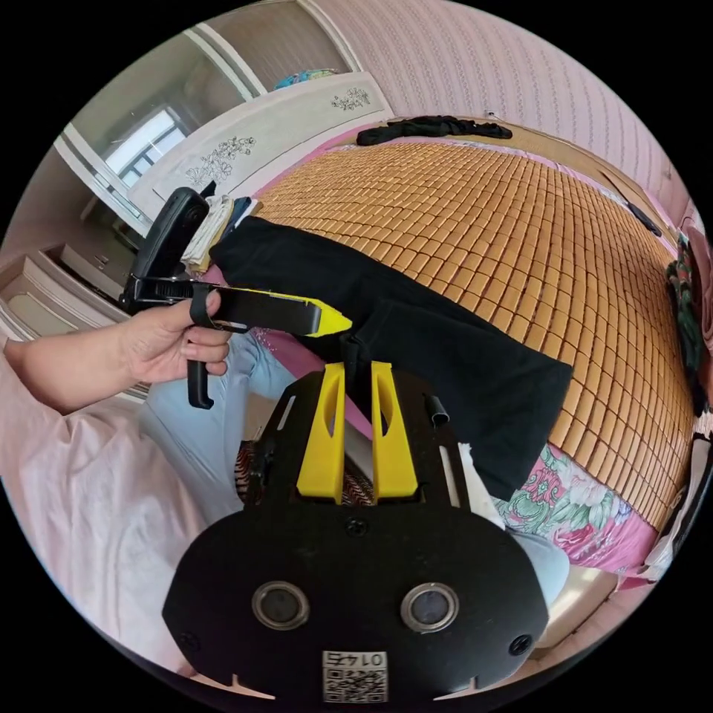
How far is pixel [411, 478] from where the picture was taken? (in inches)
2.4
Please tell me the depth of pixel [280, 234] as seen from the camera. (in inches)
15.1
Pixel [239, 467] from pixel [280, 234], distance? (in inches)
17.8
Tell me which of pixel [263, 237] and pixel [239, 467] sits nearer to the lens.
pixel [239, 467]
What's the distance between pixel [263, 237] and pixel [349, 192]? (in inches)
9.4
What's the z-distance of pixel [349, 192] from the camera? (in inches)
16.4
